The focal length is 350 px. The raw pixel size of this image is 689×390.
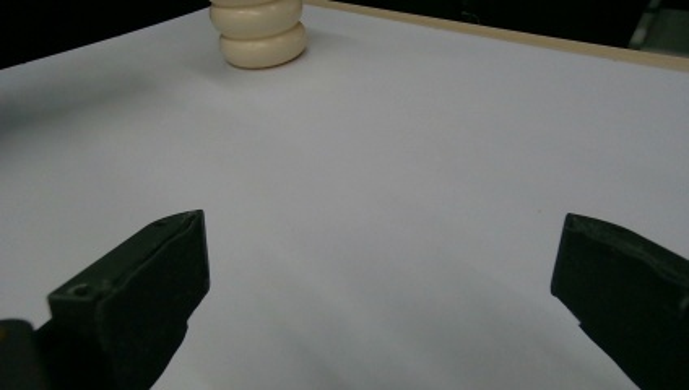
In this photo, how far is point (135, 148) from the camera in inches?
11.83

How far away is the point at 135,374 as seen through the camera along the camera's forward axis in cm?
6.3

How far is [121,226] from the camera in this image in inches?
9.10

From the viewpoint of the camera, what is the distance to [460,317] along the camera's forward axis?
16.5 centimetres

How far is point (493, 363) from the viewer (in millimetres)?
149

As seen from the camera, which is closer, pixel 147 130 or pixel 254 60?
pixel 147 130

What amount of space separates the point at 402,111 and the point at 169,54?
340mm

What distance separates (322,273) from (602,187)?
0.592ft

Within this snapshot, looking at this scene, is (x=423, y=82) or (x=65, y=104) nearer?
(x=423, y=82)

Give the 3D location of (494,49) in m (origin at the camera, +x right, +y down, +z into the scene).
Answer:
(0.165, -0.159, 0.385)

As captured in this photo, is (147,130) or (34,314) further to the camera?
(147,130)

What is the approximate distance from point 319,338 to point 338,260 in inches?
1.77

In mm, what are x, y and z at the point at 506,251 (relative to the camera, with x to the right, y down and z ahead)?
(88, 31, 191)

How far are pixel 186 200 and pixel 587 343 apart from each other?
24.2cm

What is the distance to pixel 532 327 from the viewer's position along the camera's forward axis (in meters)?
0.16

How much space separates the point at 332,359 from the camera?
6.14 inches

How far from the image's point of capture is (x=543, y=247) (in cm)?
19.0

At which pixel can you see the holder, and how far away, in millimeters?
(259, 30), 369 millimeters
